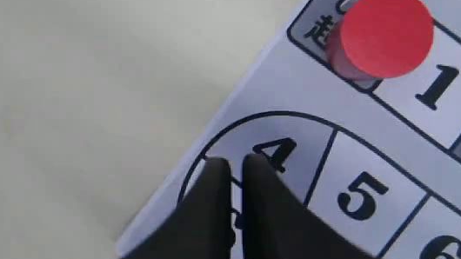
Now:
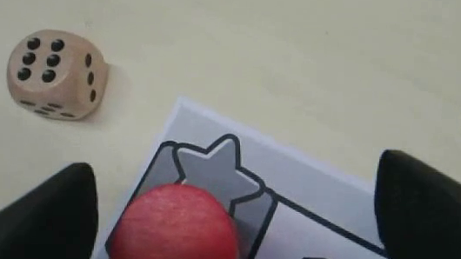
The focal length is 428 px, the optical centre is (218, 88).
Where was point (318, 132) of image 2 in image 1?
out of view
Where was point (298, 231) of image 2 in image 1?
[441, 46]
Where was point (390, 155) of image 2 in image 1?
on the gripper
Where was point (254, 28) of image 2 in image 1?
out of view
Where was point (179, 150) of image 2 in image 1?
out of view
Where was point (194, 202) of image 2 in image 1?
[409, 4]
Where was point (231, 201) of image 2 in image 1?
hidden
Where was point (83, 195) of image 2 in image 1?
on the gripper
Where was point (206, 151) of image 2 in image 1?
out of view
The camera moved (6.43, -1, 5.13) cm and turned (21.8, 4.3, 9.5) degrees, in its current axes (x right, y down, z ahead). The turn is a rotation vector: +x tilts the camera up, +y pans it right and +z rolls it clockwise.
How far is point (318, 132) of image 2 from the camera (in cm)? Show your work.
Match in image 1: out of view, so can't triangulate
Depth by eye ≈ 17.6 cm
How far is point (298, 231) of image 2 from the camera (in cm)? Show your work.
Match in image 1: (441, 46)
Lens distortion: small
With the camera's turn undone = (441, 46) rotated by (-21.8, -4.3, -9.5) degrees = (409, 176)
Parallax in x = 409 − 298 = 111 px
Pixels from centre = 409 − 218 = 191 px
Depth = (focal length × move right − pixels from centre × move ahead) ÷ parallax = (428 × 6.43 − 191 × 5.13) ÷ 111 = (2752.04 − 979.83) ÷ 111 = 1772.21 ÷ 111 = 16.0 cm
